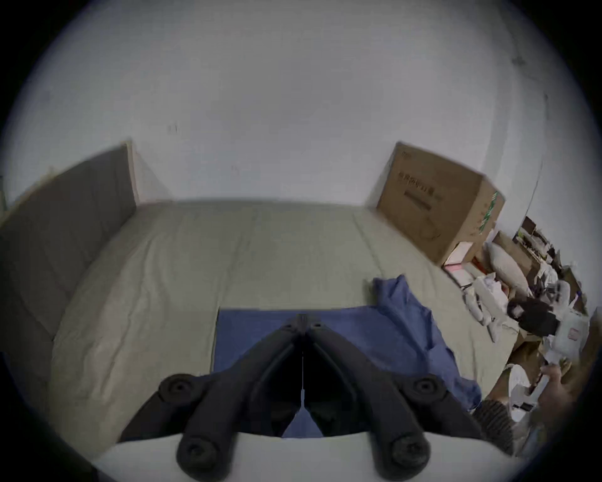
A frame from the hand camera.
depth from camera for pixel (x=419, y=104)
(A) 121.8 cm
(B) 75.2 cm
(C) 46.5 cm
B
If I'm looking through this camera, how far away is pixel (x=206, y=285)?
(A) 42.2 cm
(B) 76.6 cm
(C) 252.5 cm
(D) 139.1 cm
A
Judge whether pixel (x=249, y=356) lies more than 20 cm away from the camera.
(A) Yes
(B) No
B
